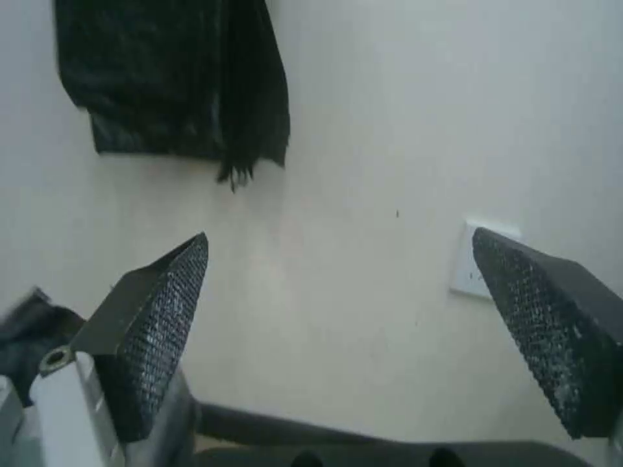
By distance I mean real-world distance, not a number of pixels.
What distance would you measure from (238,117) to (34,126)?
342mm

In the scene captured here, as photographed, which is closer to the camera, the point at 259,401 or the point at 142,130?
the point at 142,130

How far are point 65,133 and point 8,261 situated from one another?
21.8 cm

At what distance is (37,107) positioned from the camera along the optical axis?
0.47 meters

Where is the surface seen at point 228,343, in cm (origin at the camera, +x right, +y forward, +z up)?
(-15.2, 57.0, -14.8)

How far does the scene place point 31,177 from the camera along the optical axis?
505mm

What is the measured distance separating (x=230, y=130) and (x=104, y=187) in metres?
0.25

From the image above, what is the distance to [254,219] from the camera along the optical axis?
1.647ft

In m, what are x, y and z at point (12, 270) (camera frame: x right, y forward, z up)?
(-0.526, 0.547, -0.047)

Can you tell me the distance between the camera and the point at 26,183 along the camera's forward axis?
508 millimetres

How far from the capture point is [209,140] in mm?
428

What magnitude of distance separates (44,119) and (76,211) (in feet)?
0.37

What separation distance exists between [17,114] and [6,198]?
11.3cm

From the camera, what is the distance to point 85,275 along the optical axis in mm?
547

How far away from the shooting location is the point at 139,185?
1.657 feet

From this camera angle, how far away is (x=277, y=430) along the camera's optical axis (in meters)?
0.59

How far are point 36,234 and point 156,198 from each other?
222 mm

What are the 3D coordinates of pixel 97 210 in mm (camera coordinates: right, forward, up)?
(-356, 518, 30)

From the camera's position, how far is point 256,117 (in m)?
0.42
